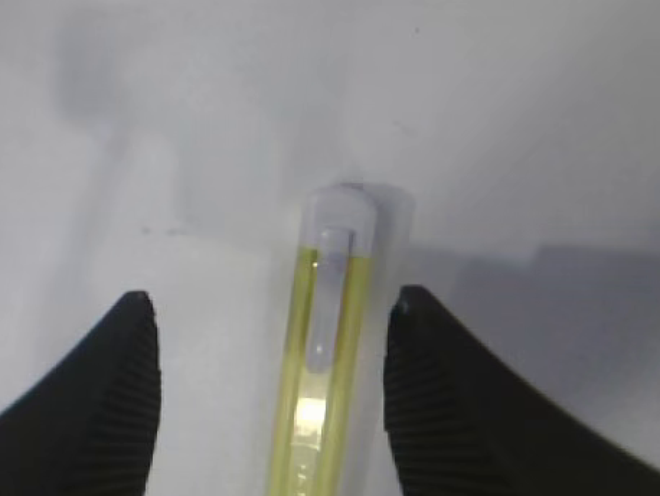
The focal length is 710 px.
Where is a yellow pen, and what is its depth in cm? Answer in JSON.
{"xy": [339, 214], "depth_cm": 14.7}
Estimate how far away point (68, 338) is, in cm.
16.6
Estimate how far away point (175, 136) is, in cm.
15.8
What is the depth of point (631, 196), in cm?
14.1
